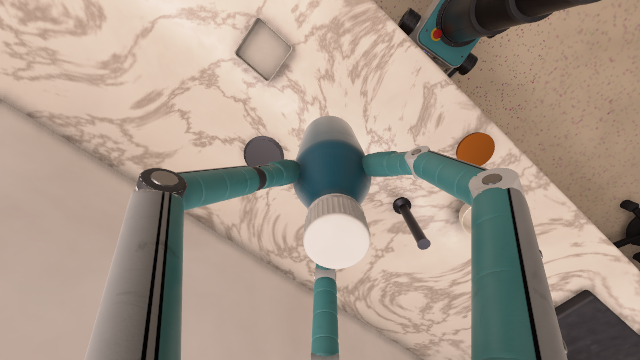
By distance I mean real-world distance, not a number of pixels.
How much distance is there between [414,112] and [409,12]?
66.3 cm

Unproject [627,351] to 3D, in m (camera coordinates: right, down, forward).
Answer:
(1.112, 0.620, 0.936)

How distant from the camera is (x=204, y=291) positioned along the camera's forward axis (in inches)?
24.96

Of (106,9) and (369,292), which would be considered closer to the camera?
(106,9)

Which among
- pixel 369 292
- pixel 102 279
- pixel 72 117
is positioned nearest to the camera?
pixel 102 279

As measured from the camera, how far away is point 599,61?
4.655 feet

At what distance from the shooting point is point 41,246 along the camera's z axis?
0.49 m

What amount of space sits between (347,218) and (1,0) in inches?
37.86

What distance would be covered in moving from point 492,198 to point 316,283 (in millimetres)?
114

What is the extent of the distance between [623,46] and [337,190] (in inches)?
85.47

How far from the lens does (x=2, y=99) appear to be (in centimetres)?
66.5

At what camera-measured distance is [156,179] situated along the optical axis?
84 mm

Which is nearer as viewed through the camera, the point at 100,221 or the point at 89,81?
the point at 100,221

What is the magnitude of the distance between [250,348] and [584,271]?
1056mm

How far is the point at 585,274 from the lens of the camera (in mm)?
848

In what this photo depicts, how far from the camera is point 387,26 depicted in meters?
0.59

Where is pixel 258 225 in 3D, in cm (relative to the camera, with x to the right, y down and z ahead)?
(-19.0, 14.0, 79.8)

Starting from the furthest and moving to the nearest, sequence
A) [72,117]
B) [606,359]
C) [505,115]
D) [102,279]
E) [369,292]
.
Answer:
1. [505,115]
2. [606,359]
3. [369,292]
4. [72,117]
5. [102,279]

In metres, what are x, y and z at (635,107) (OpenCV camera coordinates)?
(1.838, -0.422, 1.508)

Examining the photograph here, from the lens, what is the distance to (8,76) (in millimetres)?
643

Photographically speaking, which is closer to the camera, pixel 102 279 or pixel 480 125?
pixel 102 279

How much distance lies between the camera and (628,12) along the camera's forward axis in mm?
1329

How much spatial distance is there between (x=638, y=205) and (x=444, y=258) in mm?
1897
